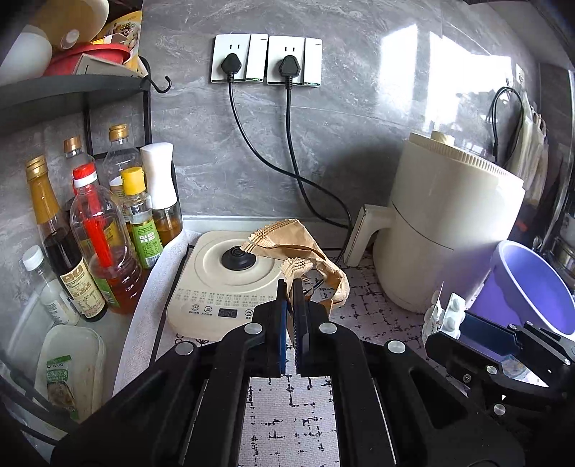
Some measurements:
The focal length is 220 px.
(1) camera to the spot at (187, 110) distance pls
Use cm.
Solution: That's 31.0 cm.
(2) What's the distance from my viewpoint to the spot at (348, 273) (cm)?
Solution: Estimated at 38.8 cm.
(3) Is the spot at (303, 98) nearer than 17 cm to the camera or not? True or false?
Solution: False
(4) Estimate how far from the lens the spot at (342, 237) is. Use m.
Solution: Looks like 0.448 m.
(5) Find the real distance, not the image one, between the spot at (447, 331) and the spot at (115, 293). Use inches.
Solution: Straight line: 14.4 in.
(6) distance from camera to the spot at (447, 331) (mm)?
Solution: Somewhere near 99 mm.
